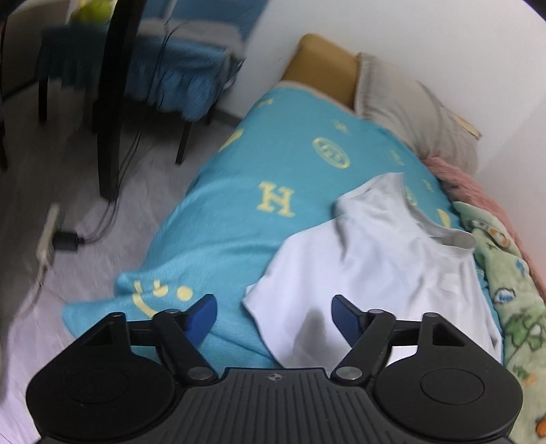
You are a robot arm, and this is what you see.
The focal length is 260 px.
Q1. Between the white shirt at (375, 273) and the point at (311, 38), which is at greater depth?
[a] the white shirt at (375, 273)
[b] the point at (311, 38)
A1. b

Q2. How far is the blue blanket at (266, 164) from where the picture was taken?
[a] 0.177 m
[b] 0.337 m
[c] 0.642 m
A2. b

Q3. Give the depth of the point at (449, 149) relative to the camera.
[a] 1.554 m
[b] 0.788 m
A3. b

Q4. How much distance separates the camera from the point at (184, 186)?
[a] 0.771 m
[b] 1.327 m
A4. a

